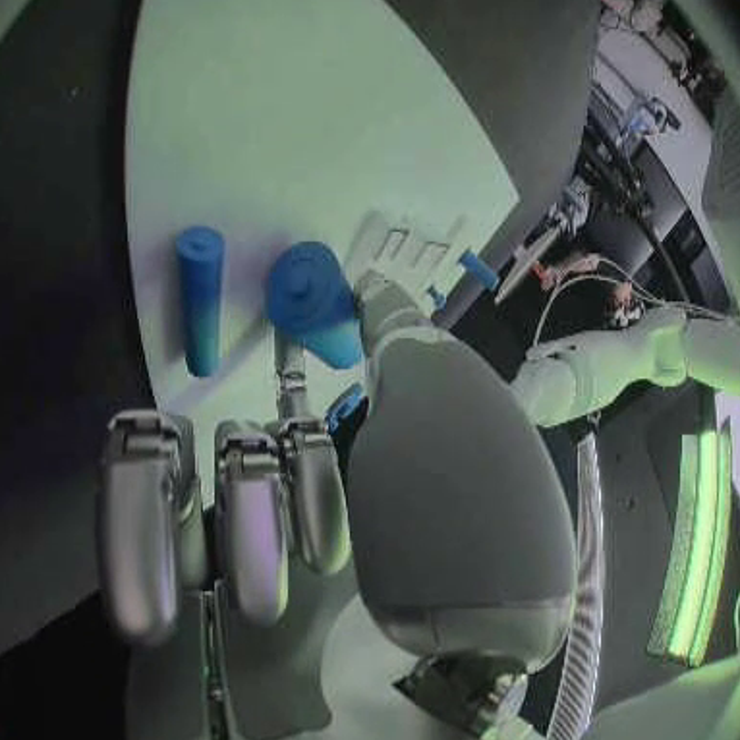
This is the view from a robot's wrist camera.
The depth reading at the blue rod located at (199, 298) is 71 mm.
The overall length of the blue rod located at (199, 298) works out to 48 mm.
